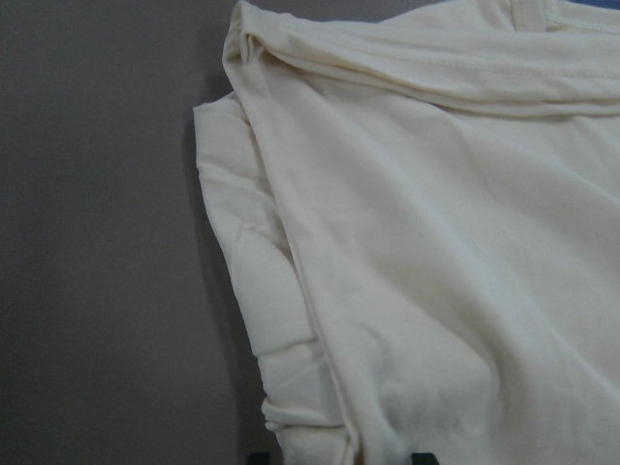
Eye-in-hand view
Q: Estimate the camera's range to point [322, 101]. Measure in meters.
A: About 0.20 m
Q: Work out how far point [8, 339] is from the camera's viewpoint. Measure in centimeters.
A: About 17 cm
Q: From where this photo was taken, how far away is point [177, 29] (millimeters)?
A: About 214 mm
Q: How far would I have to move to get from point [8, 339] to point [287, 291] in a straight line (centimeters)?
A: About 11 cm
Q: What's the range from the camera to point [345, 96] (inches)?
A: About 8 in
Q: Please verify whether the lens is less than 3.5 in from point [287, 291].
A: No
